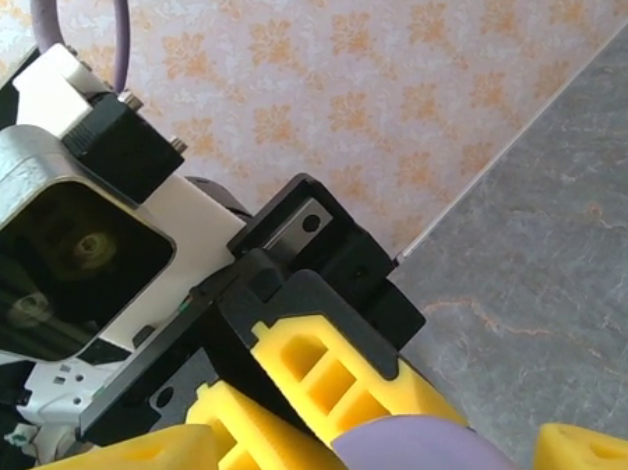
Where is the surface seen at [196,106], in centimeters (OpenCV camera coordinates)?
(-13.5, -14.9, 65.4)

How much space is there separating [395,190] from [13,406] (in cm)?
50.0

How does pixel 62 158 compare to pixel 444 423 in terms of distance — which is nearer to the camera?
pixel 444 423

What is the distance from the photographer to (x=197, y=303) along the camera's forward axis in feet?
0.524

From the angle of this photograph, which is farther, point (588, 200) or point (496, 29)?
point (496, 29)

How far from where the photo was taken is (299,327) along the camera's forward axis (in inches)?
5.31

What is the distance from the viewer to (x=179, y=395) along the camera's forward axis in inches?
5.69

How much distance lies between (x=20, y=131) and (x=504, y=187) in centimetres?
57.9

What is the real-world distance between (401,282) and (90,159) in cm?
58.4

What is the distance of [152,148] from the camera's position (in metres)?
0.132

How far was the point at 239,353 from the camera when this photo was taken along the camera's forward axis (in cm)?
15.9

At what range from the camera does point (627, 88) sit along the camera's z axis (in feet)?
1.799

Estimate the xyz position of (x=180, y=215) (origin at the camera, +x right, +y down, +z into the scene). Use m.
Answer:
(-0.037, -0.005, 0.159)

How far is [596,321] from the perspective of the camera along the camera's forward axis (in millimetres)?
436

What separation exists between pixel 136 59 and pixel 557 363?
0.531 meters

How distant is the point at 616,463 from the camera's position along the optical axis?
70 millimetres

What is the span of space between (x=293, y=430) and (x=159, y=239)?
58mm

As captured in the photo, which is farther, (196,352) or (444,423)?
(196,352)

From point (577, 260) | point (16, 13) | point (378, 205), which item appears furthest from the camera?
point (378, 205)

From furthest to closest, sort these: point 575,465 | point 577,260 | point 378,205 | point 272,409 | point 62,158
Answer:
1. point 378,205
2. point 577,260
3. point 272,409
4. point 62,158
5. point 575,465

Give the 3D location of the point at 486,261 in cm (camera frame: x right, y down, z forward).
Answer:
(18.8, 2.9, 58.0)

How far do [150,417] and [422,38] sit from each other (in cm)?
60.5

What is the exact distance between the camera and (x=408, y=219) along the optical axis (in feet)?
2.543
